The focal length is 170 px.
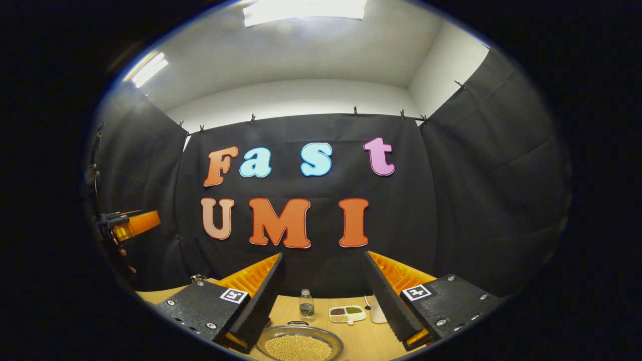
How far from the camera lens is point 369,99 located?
2.187m

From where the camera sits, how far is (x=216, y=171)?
91.4cm

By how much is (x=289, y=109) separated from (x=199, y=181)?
5.551 feet

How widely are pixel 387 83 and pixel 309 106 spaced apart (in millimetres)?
1603

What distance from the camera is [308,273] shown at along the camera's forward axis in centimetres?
82.5

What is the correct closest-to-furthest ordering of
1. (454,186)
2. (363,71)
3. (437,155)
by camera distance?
(454,186), (437,155), (363,71)

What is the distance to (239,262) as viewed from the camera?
2.662ft

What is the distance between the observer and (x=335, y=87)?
2.157 meters

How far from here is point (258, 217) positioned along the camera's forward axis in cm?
85.0

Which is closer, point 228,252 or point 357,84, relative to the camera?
point 228,252

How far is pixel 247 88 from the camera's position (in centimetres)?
197.2

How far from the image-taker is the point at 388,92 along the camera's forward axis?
7.354 feet

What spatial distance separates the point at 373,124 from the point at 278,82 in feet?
6.646

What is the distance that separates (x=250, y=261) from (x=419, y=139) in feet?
4.980

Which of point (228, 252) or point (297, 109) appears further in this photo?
point (297, 109)

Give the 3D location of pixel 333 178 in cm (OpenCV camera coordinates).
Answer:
(6.6, -3.8, 91.3)

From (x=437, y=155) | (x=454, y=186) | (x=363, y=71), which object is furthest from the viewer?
(x=363, y=71)

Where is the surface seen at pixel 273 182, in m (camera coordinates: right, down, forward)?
(-0.283, -0.012, 0.902)

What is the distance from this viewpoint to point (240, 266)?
2.647ft

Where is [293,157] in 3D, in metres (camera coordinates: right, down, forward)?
(-0.169, -0.180, 0.940)

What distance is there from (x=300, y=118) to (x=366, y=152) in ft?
1.755

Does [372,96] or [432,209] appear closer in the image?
[432,209]

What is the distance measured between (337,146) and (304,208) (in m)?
0.473
